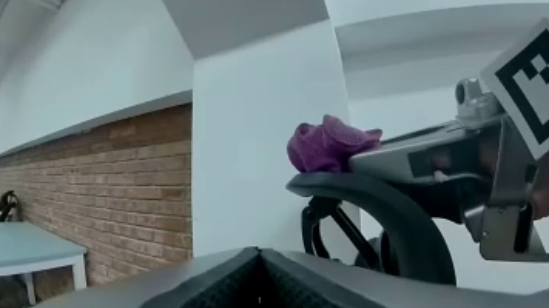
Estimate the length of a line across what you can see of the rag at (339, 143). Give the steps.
Physical size ≈ 7.8 cm
Edge pixels: (289, 143), (380, 143)
Size in the image = 380 - 289 = 91 px
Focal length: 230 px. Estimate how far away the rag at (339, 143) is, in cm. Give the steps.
Depth = focal length × physical size / size in the image = 230 × 7.8 / 91 = 19.7 cm
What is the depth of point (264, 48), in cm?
56.8
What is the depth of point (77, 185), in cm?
117.3
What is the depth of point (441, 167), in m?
0.131
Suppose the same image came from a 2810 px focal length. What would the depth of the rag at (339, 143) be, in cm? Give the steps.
Depth = focal length × physical size / size in the image = 2810 × 7.8 / 91 = 240.9 cm
